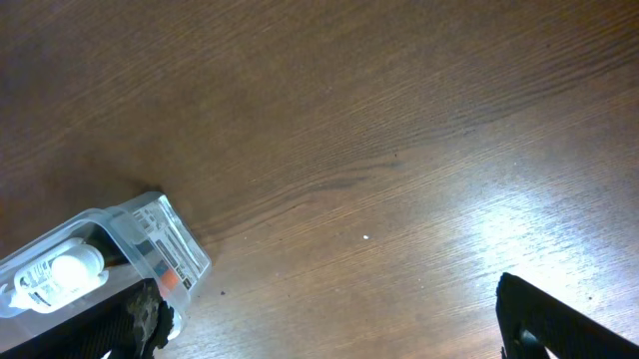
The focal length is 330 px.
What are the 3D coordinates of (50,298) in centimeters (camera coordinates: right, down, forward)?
(-30.3, 13.7, 36.5)

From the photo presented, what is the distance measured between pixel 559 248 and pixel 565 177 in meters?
0.077

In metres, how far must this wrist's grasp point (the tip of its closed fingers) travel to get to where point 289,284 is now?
0.291

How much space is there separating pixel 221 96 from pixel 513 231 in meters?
0.325

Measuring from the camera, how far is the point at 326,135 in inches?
12.58

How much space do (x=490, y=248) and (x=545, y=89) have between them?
163mm

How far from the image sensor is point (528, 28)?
0.278 m

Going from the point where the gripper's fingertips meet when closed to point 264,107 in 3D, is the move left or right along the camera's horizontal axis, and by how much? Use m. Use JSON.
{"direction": "left", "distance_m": 0.051}

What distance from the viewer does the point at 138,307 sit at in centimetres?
7.8

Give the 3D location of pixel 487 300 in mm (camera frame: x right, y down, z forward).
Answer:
(188, 134, 353)

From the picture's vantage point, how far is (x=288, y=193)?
0.340 meters

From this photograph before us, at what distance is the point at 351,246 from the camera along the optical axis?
0.350 metres

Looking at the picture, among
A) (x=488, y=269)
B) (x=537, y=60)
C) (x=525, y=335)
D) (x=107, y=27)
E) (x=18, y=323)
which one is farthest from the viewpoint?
(x=18, y=323)

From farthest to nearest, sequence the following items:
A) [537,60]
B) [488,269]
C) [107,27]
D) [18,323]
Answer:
[18,323]
[488,269]
[107,27]
[537,60]

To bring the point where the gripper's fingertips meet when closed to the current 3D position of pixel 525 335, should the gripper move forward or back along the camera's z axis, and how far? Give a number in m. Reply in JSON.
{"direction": "back", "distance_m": 0.018}

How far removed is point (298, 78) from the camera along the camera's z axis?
1.009 feet

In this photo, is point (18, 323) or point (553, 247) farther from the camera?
point (18, 323)

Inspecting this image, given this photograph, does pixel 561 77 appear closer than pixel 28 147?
Yes

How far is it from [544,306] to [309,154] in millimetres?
265

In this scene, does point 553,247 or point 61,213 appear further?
point 61,213

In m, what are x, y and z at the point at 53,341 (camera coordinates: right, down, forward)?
(-0.051, 0.031, 0.062)

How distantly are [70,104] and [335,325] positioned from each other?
1.243 feet

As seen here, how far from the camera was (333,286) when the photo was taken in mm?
366

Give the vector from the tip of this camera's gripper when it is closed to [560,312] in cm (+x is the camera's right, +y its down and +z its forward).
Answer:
(5.4, -0.5, -2.4)

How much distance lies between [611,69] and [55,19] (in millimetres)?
517

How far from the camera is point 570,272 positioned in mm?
335

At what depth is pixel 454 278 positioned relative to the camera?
349 mm
